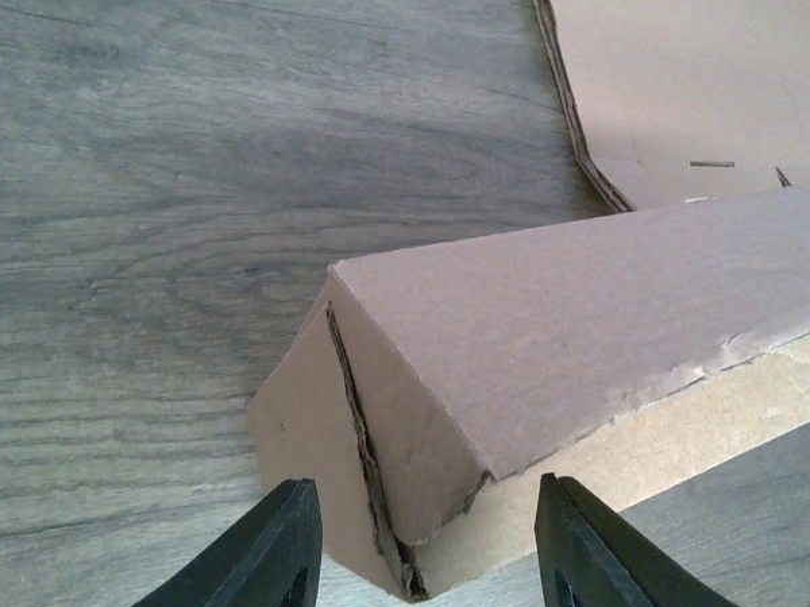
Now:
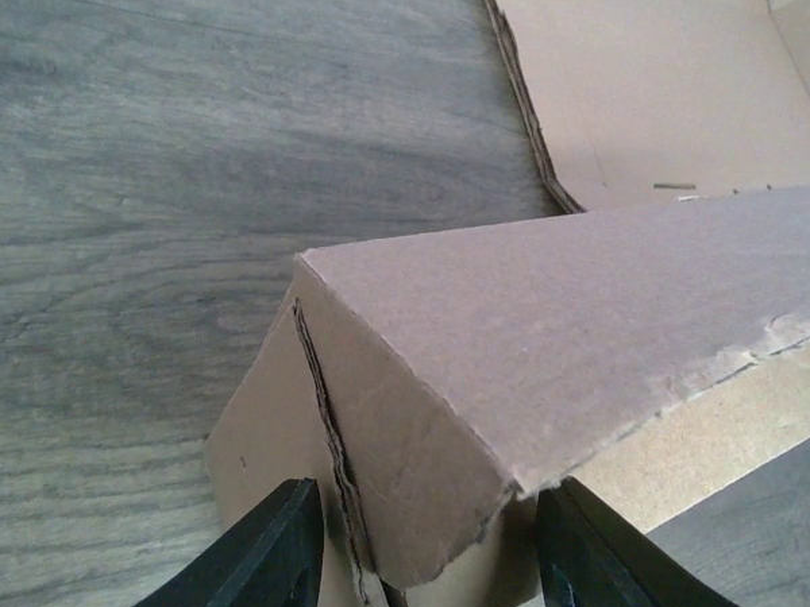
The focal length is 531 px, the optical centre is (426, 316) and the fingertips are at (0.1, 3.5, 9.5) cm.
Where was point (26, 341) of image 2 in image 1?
[97, 304]
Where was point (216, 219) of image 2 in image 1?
[262, 194]
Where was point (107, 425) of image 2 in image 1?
[166, 380]
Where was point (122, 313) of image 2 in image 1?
[178, 280]
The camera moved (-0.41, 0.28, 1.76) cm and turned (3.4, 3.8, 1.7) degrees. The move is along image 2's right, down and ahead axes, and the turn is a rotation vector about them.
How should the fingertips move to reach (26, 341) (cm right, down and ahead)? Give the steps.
In image 1: (97, 304)
Lens distortion: small
Without the rotation = (97, 304) rotated by (-3.4, -3.8, -1.7) degrees = (46, 346)
Parallax in x = 46 − 26 = 20 px
Pixels from centre = 46 − 426 = -380 px
Depth = (focal length × move right − pixels from centre × move ahead) ÷ parallax = (531 × (-0.41) − (-380) × 1.76) ÷ 20 = (-217.71 − (-668.8)) ÷ 20 = 451.09 ÷ 20 = 22.6 cm
Right of the camera ≈ -17.3 cm
Down from the camera ≈ 1.1 cm
Offset = (right, down, depth) − fingertips = (-17.3, 1.1, 22.6) − (0.1, 3.5, 9.5) = (-17.4, -2.4, 13.1) cm
Between the fingers? no
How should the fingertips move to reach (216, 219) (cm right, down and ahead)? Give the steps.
In image 1: (262, 194)
Lens distortion: small
Without the rotation = (262, 194) rotated by (-3.4, -3.8, -1.7) degrees = (222, 230)
Parallax in y = 230 − 219 = 11 px
Pixels from centre = 230 − 316 = -86 px
Depth = (focal length × move down − pixels from centre × move ahead) ÷ parallax = (531 × 0.28 − (-86) × 1.76) ÷ 11 = (148.68 − (-151.36)) ÷ 11 = 300.04 ÷ 11 = 27.3 cm
Right of the camera = (x − centre x) × depth ÷ focal length = (216 − 426) × 27.3 ÷ 531 = -10.8 cm
Down from the camera = (y − centre y) × depth ÷ focal length = (219 − 316) × 27.3 ÷ 531 = -5.0 cm
Offset = (right, down, depth) − fingertips = (-10.8, -5.0, 27.3) − (0.1, 3.5, 9.5) = (-10.9, -8.5, 17.8) cm
Between the fingers? no
